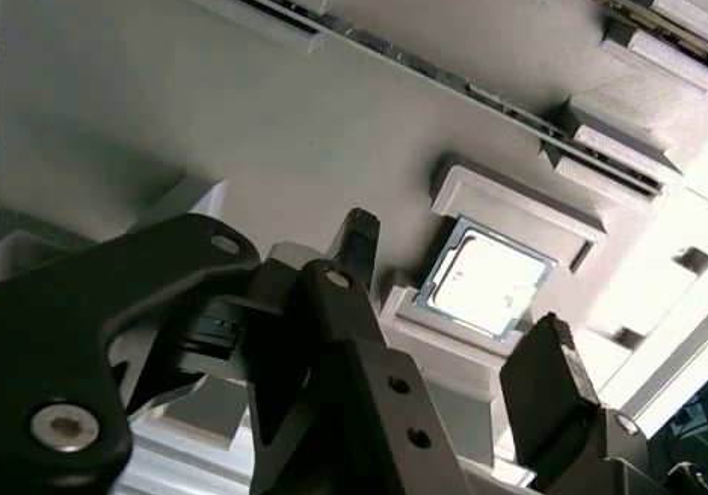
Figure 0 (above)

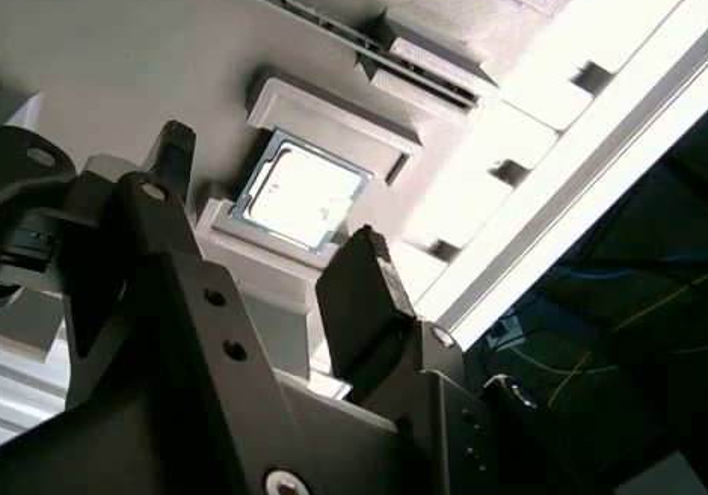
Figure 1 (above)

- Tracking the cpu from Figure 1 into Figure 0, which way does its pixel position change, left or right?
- right
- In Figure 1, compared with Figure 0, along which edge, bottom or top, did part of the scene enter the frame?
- bottom
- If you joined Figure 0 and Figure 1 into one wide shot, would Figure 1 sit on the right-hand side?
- yes
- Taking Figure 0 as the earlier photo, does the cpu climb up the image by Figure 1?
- yes
